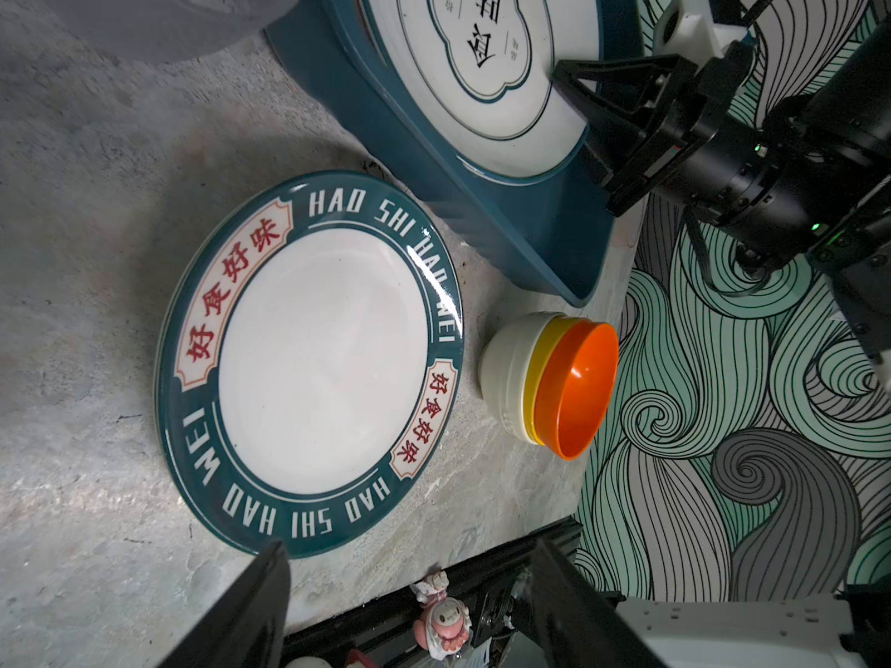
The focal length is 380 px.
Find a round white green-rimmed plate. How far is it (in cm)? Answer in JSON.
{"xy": [312, 344], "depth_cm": 21.3}
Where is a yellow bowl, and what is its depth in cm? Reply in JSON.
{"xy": [561, 323], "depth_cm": 31.0}
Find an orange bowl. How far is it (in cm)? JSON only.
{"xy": [579, 407], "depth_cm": 34.7}
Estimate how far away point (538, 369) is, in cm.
29.6
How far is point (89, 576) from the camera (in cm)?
16.0
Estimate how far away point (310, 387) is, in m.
0.216
